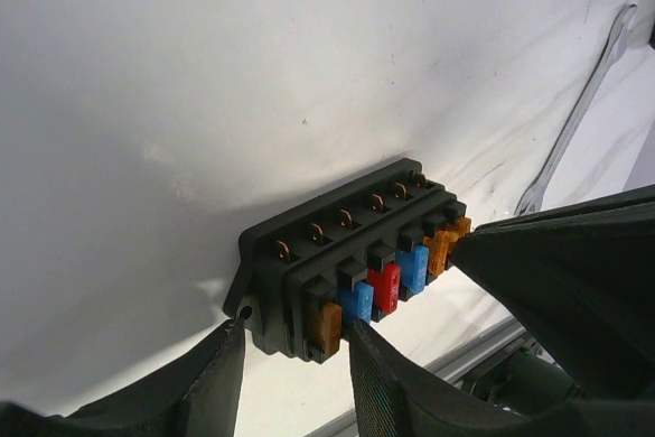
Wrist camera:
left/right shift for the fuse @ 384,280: Right by 3.7 cm
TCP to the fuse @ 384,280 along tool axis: 1.5 cm
